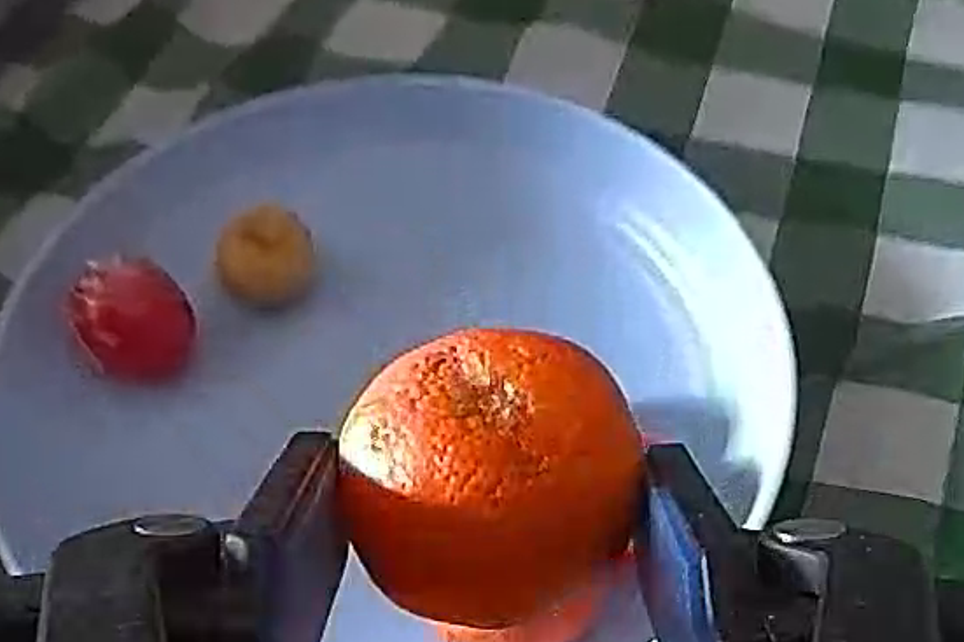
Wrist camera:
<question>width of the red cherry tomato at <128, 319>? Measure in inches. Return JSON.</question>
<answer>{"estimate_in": 1.4}</answer>
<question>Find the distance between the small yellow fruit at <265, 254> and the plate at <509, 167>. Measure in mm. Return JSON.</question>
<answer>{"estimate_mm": 72}</answer>
